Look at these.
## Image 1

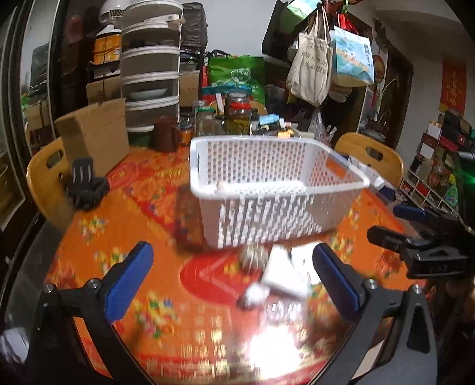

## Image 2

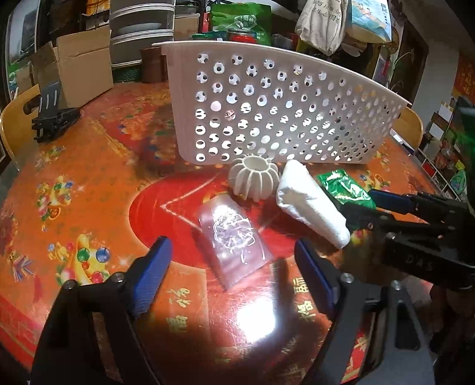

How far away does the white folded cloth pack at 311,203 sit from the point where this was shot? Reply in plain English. Judging by eye, the white folded cloth pack at 311,203 is 12.9 cm from the camera.
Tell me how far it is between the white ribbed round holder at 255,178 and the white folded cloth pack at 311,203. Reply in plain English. Measured point to point, the white ribbed round holder at 255,178 and the white folded cloth pack at 311,203 are 4.7 cm apart.
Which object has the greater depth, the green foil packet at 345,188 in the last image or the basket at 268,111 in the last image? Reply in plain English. Of the pair the green foil packet at 345,188 in the last image and the basket at 268,111 in the last image, the one farther out is the green foil packet.
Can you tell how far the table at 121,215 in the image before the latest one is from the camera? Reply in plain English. The photo places the table at 121,215 in the image before the latest one at a depth of 34.0 cm.
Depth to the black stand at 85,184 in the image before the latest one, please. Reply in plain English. The camera's distance to the black stand at 85,184 in the image before the latest one comes out to 32.4 cm.
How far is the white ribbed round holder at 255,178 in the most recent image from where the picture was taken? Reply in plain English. The scene depth at the white ribbed round holder at 255,178 in the most recent image is 14.4 cm.
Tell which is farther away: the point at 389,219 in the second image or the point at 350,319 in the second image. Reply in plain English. Of the point at 389,219 in the second image and the point at 350,319 in the second image, the more remote from the camera is the point at 389,219 in the second image.
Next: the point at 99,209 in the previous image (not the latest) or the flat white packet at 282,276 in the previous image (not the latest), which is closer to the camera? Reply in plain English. Weighing the point at 99,209 in the previous image (not the latest) against the flat white packet at 282,276 in the previous image (not the latest) for camera distance, the nearer is the flat white packet at 282,276 in the previous image (not the latest).
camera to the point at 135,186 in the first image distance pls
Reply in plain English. The point at 135,186 in the first image appears at a camera distance of 42.9 cm.
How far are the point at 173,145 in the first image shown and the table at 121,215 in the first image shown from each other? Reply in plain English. Going straight from the point at 173,145 in the first image shown to the table at 121,215 in the first image shown covers 33.8 cm.
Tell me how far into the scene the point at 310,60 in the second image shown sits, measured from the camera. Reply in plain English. The estimated depth of the point at 310,60 in the second image shown from the camera is 10.7 cm.
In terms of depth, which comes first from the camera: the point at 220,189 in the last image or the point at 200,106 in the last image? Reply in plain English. Comparing the point at 220,189 in the last image and the point at 200,106 in the last image, the smaller distance from the camera belongs to the point at 200,106 in the last image.
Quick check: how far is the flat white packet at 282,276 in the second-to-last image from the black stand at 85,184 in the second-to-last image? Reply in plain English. The flat white packet at 282,276 in the second-to-last image and the black stand at 85,184 in the second-to-last image are 43.7 cm apart.
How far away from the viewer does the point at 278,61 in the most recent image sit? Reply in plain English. The estimated depth of the point at 278,61 in the most recent image from the camera is 10.8 cm.
